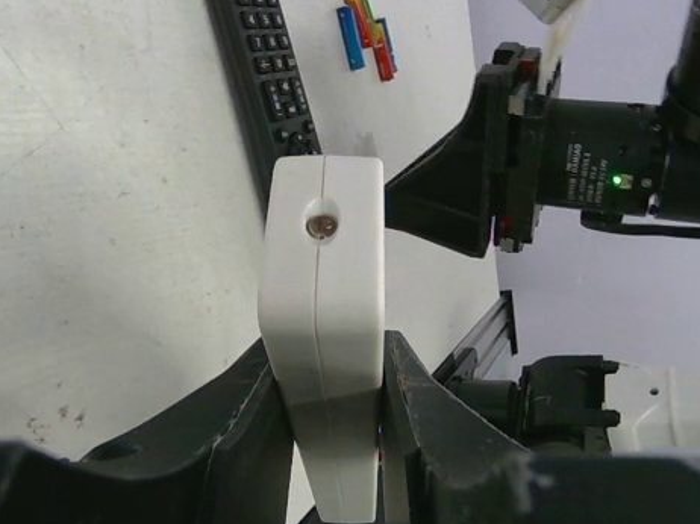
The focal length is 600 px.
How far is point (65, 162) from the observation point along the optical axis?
212 millimetres

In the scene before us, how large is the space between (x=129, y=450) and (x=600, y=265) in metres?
0.784

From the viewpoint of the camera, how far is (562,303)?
2.630 feet

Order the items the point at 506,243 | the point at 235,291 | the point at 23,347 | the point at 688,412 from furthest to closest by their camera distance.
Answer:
the point at 688,412, the point at 506,243, the point at 235,291, the point at 23,347

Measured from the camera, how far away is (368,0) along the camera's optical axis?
1.527 feet

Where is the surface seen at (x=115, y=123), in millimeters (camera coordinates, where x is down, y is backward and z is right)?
(-54, -233, -91)

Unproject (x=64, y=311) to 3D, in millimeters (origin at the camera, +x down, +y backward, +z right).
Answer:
(17, -207, -99)

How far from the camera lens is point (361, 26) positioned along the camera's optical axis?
43.3 centimetres

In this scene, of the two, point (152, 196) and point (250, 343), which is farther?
point (250, 343)

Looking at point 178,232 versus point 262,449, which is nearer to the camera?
point 262,449

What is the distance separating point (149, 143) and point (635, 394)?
405mm

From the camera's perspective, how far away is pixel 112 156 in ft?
0.757

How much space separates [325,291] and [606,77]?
0.742 m

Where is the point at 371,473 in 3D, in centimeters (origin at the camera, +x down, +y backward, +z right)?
(5.4, -15.2, 0.6)

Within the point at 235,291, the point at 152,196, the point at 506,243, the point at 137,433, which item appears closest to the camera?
the point at 137,433

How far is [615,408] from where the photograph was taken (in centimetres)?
46.2

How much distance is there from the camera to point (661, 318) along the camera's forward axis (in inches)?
29.60

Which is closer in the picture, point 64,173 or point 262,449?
point 262,449

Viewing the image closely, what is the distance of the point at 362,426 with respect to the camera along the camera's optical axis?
0.126 meters

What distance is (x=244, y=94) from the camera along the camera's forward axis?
0.972ft

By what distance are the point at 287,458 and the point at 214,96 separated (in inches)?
8.25

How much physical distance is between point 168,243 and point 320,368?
6.62 inches

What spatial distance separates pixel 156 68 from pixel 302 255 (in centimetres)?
19.0
